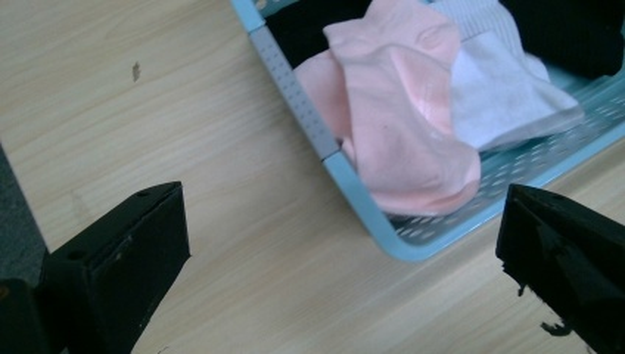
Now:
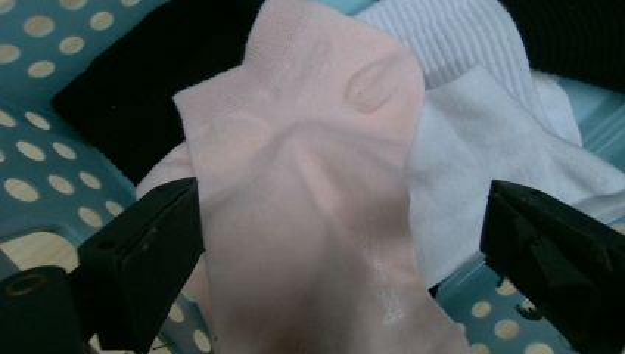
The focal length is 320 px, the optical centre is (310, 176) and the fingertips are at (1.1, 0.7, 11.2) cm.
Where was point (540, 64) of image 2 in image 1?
[530, 47]
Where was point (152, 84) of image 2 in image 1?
[312, 22]
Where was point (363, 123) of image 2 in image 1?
[426, 52]
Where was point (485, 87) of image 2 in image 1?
[492, 40]
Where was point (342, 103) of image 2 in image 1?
[414, 43]
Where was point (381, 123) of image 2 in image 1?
[435, 54]
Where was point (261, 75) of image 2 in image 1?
[374, 21]
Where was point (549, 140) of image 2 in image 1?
[530, 77]
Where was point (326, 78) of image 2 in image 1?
[408, 28]
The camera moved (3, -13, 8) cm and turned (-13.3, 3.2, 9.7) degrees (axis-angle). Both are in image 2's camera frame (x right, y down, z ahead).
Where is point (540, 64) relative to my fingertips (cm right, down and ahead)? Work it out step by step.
In image 1: (530, 47)
Lens distortion: small
With the camera's turn undone = (530, 47) rotated by (13.3, -3.2, -9.7) degrees = (501, -83)
Disparity in y = -83 - 64 = -147 px
Pixels from centre = -83 - 176 = -259 px
Depth = (focal length * move down - pixels from centre * move ahead) / disparity = (320 * (-13) - (-259) * 8) / (-147) = (-4160 - (-2072)) / (-147) = -2088 / (-147) = 14.2 cm
Right of the camera = (x - centre x) * depth / focal length = (540 - 310) * 14.2 / 320 = 10.2 cm
Down from the camera = (y - centre y) * depth / focal length = (64 - 176) * 14.2 / 320 = -5.0 cm
Offset = (right, down, depth) - fingertips = (10.2, -5.0, 14.2) - (1.1, 0.7, 11.2) = (9.1, -5.7, 3.0) cm
Between the fingers? no
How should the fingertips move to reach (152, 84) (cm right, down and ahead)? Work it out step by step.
In image 1: (312, 22)
Lens distortion: small
With the camera's turn undone = (312, 22) rotated by (13.3, -3.2, -9.7) degrees = (256, -80)
Disparity in y = -80 - 84 = -164 px
Pixels from centre = -80 - 176 = -256 px
Depth = (focal length * move down - pixels from centre * move ahead) / disparity = (320 * (-13) - (-256) * 8) / (-164) = (-4160 - (-2048)) / (-164) = -2112 / (-164) = 12.9 cm
Right of the camera = (x - centre x) * depth / focal length = (152 - 310) * 12.9 / 320 = -6.4 cm
Down from the camera = (y - centre y) * depth / focal length = (84 - 176) * 12.9 / 320 = -3.7 cm
Offset = (right, down, depth) - fingertips = (-6.4, -3.7, 12.9) - (1.1, 0.7, 11.2) = (-7.5, -4.4, 1.7) cm
Between the fingers? no
